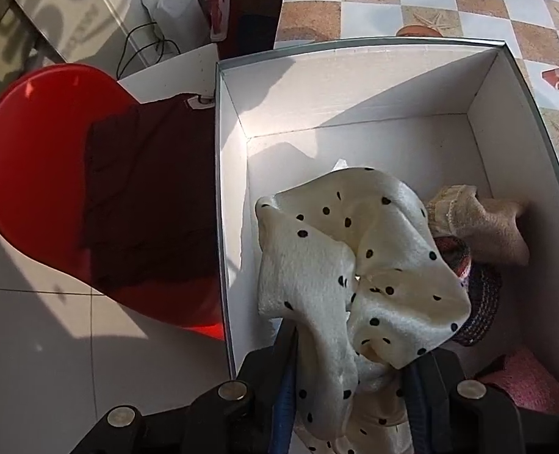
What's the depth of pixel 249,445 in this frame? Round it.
3 inches
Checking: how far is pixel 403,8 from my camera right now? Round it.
14 inches
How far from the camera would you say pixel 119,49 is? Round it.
37 inches
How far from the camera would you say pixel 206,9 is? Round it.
33 inches
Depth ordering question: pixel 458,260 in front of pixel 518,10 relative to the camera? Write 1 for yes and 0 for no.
1
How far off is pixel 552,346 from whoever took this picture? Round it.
8 inches
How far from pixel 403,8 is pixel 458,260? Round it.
12 inches
